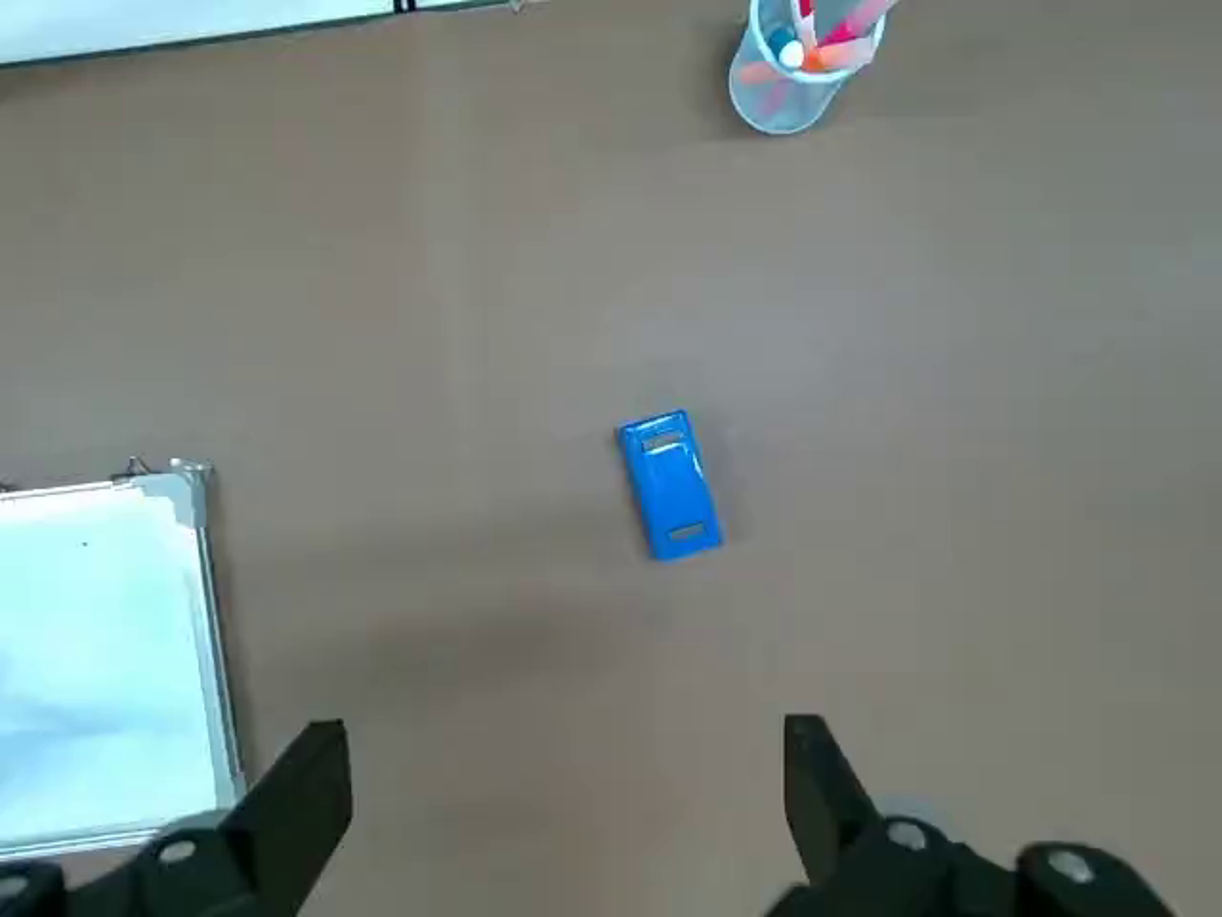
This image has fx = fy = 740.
<question>What is the longest measurement of the eraser at (671, 486)? (Unit: inches) Number only.</question>
<answer>4.3</answer>
<question>For a 0.9 inches opening, is the eraser at (671, 486) narrow enough?</question>
<answer>No.</answer>
<question>What distance separates the eraser at (671, 486) from the camera? (Unit: inches) Number only.</question>
<answer>22.1</answer>
